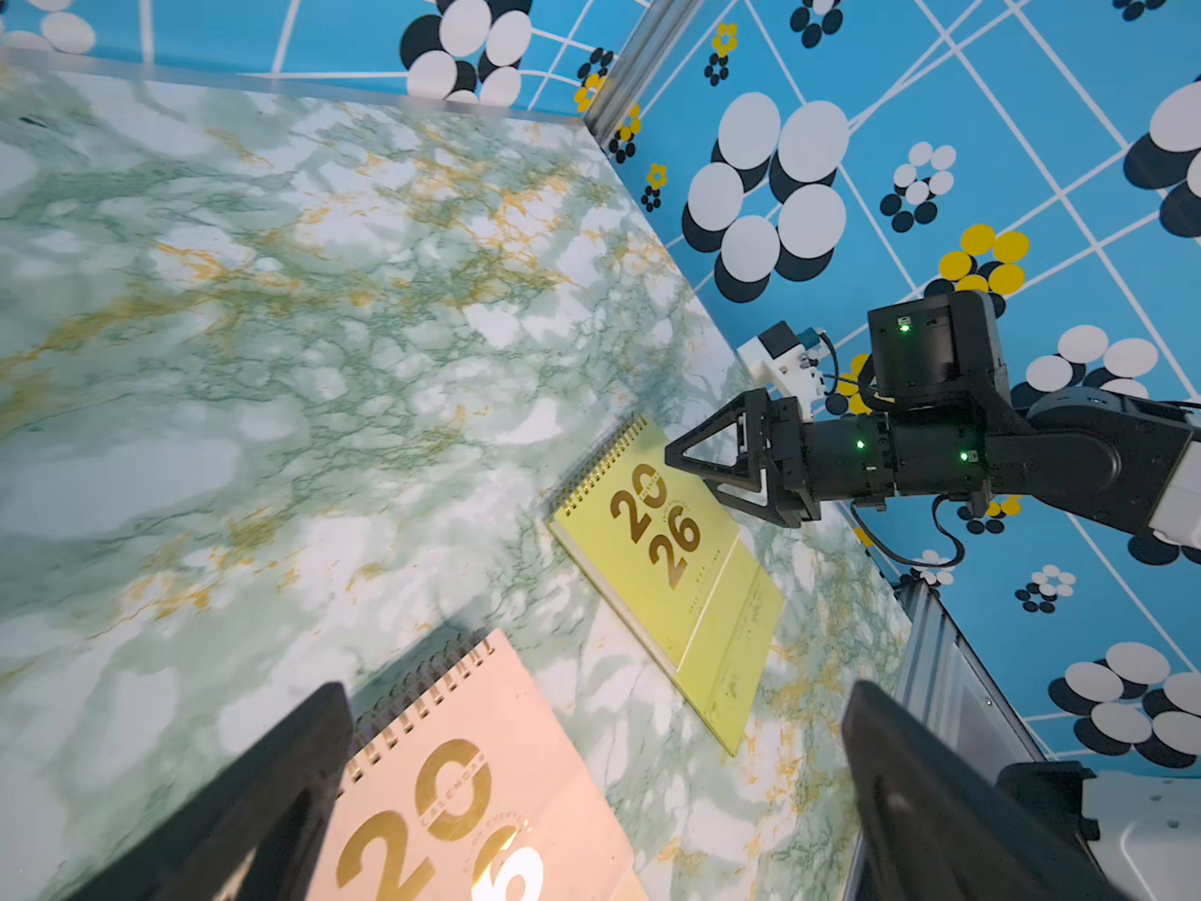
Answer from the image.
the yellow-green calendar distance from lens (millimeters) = 399
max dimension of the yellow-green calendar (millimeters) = 216
